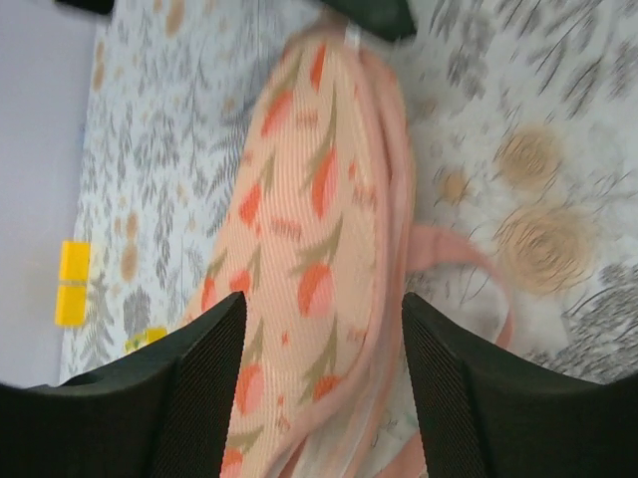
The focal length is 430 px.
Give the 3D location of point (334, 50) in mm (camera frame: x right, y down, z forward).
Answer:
(7, -81, 183)

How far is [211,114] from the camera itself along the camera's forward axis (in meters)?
0.381

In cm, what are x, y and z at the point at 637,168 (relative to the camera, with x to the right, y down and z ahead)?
(12.6, -2.8, 16.4)

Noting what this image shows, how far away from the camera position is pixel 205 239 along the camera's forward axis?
0.366 metres

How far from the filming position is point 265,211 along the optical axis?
21.9cm

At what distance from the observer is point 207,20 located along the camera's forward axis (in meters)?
0.404

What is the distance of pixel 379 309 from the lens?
6.32 inches

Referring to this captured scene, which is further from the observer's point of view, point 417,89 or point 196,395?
point 417,89

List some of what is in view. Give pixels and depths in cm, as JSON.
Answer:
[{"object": "pale-pink strap", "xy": [466, 261], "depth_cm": 20.8}]

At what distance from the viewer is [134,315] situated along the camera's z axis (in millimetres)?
442

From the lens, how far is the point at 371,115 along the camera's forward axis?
167mm

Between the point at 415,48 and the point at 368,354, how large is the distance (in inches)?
6.80

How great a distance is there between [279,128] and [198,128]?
0.659ft

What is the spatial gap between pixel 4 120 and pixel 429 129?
1.829ft

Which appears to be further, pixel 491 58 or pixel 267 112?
pixel 267 112

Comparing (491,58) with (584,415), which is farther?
(491,58)

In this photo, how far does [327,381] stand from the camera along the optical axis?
19.0 cm
